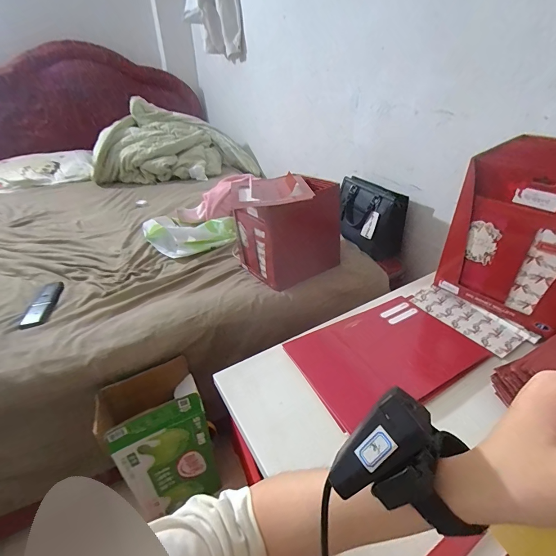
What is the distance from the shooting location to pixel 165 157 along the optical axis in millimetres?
1681

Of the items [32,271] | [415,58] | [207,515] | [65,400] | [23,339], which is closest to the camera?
[207,515]

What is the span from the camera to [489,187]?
0.50 metres

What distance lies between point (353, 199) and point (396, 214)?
0.548 feet

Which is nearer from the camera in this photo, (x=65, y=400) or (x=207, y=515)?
(x=207, y=515)

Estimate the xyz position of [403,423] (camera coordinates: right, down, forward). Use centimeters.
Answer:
(7.1, 8.2, 18.5)

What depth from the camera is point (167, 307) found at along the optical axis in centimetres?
79.8

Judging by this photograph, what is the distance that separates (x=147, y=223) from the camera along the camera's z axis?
1.12 metres

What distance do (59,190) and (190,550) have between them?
1852 mm

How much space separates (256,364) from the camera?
52.0cm

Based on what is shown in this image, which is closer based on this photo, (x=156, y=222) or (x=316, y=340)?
(x=316, y=340)

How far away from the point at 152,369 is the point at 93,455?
10.07 inches

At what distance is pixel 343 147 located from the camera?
48.95 inches

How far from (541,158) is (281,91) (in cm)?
121.9

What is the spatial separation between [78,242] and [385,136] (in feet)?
3.67

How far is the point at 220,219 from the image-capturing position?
118.0cm

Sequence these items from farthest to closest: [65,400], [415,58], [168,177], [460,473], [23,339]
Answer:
[168,177] > [415,58] > [23,339] > [65,400] > [460,473]

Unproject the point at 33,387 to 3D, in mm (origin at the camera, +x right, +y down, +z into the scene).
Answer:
(-477, 214, 638)

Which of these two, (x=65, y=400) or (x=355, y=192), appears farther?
(x=355, y=192)

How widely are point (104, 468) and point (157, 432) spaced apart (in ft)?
0.86

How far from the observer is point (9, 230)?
1.30m

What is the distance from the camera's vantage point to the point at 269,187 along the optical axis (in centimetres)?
89.1

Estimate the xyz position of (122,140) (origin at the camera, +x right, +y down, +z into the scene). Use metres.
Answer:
(-0.799, -0.707, 1.679)
